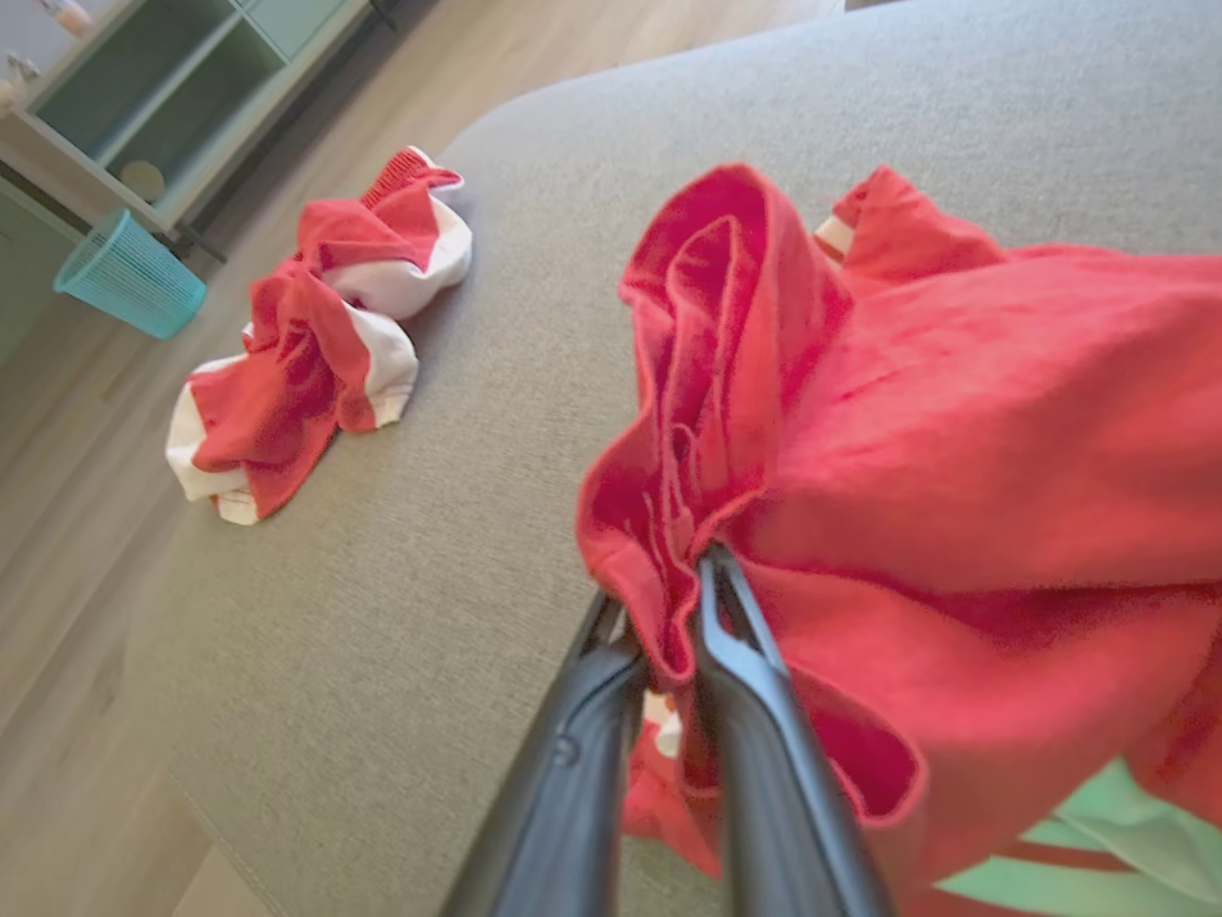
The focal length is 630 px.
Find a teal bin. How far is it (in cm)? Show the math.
Location: (128, 275)
Endpoints: (104, 312), (166, 249)
Size in pixels = √((166 − 104)² + (312 − 249)²) = 88 px
Actual size ≈ 21.4 cm
Depth = focal length × actual size / size in pixels = 630 × 21.4 / 88 = 153.2 cm
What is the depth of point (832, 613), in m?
0.106
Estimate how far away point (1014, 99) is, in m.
0.216
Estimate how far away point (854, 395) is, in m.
0.122
